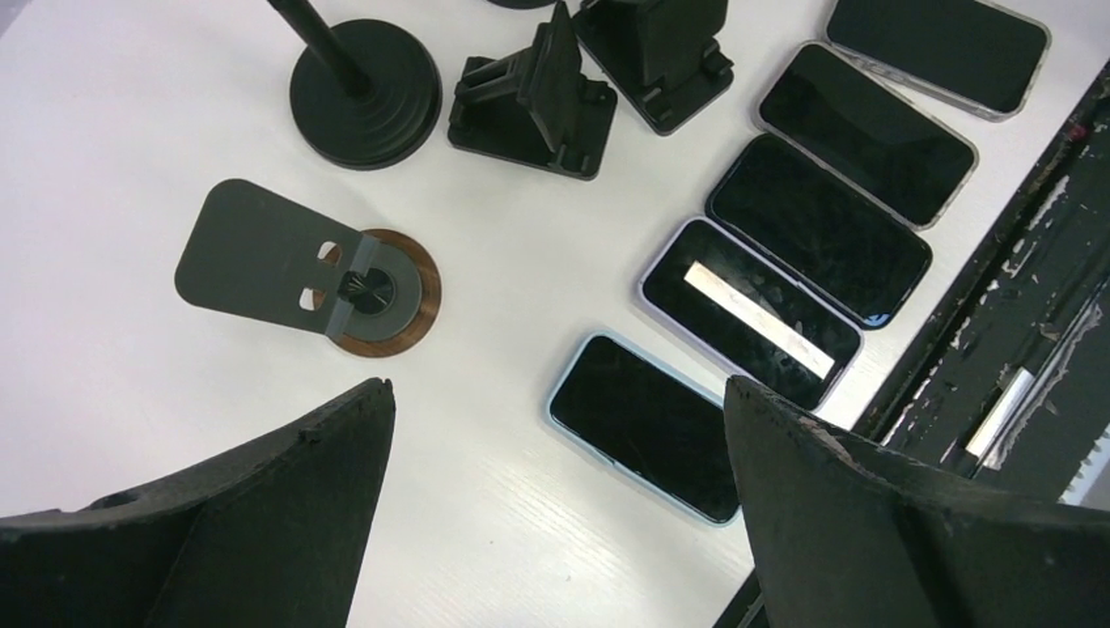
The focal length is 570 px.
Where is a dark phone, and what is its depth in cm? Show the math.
Position in the image: (796, 212)
Edges: (731, 167), (910, 294)
Size in the image = sqrt((910 - 731)**2 + (294 - 167)**2) = 219 px
Real size ~ 15.0 cm
Distance from the camera = focal length * real size / size in the image = 570 * 15.0 / 219 = 39.0 cm
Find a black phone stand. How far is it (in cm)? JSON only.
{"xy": [649, 42], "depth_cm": 33.7}
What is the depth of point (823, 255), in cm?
39.1
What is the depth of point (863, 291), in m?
0.389
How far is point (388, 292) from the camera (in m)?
0.401
